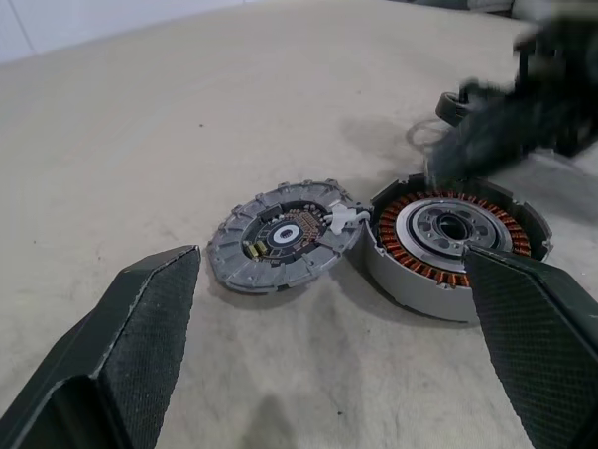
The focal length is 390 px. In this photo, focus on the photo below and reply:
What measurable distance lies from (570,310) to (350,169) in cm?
23.7

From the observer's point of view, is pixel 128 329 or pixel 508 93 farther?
pixel 508 93

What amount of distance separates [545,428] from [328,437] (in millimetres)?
102

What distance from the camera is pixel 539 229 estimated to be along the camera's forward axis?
0.20 m

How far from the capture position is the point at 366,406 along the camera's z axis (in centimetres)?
16.2

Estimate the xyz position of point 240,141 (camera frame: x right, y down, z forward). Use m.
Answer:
(-0.050, -0.070, 0.329)

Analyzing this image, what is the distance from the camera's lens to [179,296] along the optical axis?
0.09 meters

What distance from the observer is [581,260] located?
0.22 meters

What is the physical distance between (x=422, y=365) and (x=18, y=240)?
0.25 metres

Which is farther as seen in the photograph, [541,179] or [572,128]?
[541,179]

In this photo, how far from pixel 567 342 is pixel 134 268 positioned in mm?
81

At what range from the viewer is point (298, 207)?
0.24 m

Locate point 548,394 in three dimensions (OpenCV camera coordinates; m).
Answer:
(0.045, 0.031, 0.069)

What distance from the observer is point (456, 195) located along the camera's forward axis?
230 mm

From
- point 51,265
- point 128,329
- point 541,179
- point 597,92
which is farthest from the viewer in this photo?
point 541,179

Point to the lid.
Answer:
[278,233]

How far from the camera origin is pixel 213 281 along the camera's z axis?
0.21m

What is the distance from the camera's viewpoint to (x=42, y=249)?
23.8 cm
